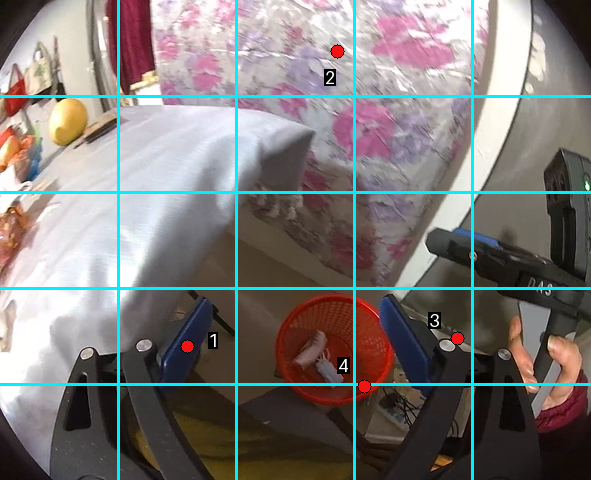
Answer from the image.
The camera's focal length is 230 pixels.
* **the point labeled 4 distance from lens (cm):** 34.2
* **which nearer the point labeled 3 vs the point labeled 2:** point labeled 2
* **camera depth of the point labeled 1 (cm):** 7.6
